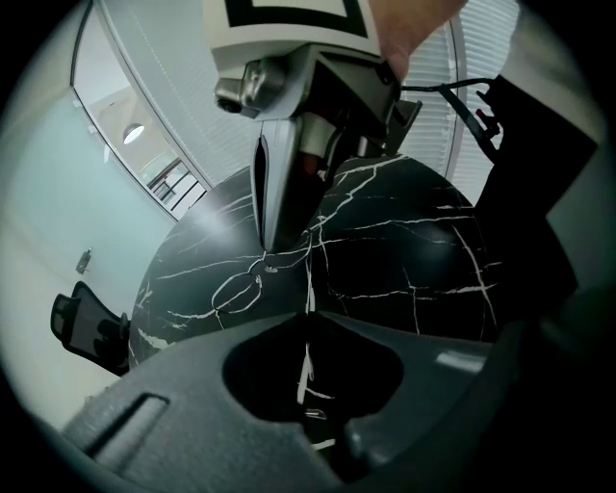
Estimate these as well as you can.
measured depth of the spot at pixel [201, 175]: 26.2 inches
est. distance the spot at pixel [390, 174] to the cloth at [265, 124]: can't see any cloth
